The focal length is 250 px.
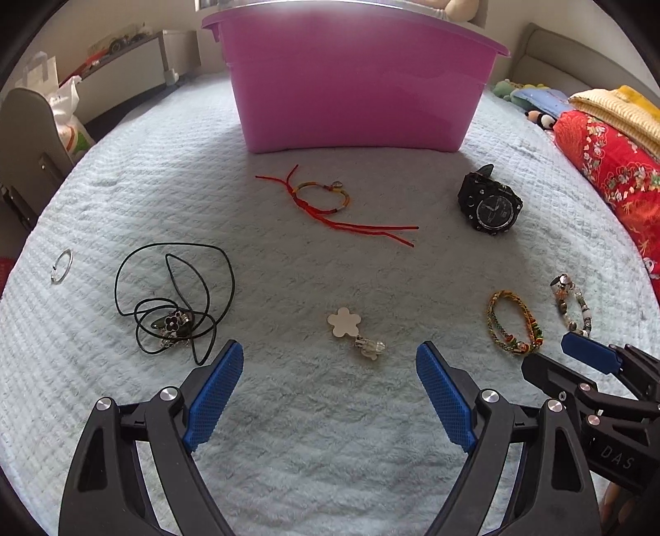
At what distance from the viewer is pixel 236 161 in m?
0.269

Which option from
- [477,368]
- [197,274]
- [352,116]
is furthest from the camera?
[352,116]

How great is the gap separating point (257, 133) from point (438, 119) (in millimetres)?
224

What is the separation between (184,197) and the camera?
22.8 centimetres

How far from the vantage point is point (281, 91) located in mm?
210

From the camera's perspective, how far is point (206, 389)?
7.8 cm

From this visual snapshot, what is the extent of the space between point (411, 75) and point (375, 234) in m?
0.193

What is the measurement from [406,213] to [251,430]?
0.672ft

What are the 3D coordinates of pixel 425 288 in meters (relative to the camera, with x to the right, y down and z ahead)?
(0.067, 0.009, 0.169)

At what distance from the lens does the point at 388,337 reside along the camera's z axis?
0.486 ft

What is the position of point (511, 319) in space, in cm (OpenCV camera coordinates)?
(13.7, 3.3, 15.4)

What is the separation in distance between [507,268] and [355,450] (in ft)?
0.616

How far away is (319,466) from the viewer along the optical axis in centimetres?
10.3

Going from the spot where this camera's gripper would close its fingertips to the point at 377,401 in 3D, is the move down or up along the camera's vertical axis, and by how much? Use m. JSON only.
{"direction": "down", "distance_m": 0.034}

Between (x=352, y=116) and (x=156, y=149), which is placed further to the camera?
(x=156, y=149)

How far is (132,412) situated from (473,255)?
0.796 feet

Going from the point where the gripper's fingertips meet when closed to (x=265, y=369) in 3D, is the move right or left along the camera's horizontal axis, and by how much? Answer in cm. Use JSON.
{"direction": "left", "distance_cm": 3.6}

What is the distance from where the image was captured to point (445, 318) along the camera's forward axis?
0.511ft

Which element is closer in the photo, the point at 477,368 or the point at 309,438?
the point at 309,438

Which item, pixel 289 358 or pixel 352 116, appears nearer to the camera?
pixel 289 358

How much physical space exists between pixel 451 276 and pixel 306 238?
0.115m

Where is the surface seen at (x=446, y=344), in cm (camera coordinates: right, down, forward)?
(7.3, 4.3, 14.5)

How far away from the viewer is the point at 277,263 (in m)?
0.179

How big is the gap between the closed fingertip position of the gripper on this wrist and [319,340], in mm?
17

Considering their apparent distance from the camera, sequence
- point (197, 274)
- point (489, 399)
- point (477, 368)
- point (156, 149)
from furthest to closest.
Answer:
point (156, 149) > point (197, 274) > point (477, 368) > point (489, 399)

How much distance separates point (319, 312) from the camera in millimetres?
157

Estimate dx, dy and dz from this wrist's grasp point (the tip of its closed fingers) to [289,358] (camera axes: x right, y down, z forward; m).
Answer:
(-0.023, 0.012, 0.008)
